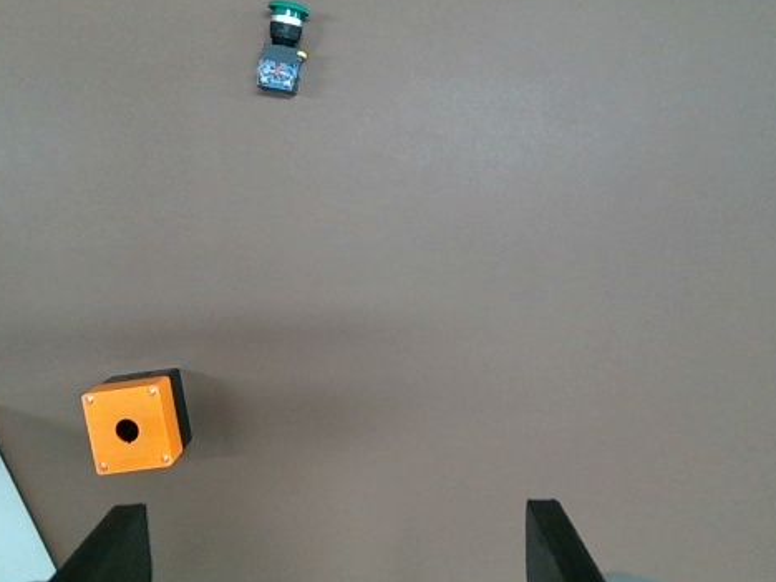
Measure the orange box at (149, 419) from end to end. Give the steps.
True span ≈ 8.8 cm
Edge pixels: (89, 431), (186, 413)
Apparent span = √((186 - 89)² + (431 - 413)²) = 99 px
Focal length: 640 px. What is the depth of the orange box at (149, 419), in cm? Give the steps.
Depth = focal length · true span / apparent span = 640 · 8.8 / 99 = 56.9 cm
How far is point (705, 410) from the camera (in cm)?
64.7
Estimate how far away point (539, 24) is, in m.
0.60
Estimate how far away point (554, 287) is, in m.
0.63
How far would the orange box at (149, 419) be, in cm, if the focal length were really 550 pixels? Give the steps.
Depth = focal length · true span / apparent span = 550 · 8.8 / 99 = 48.9 cm
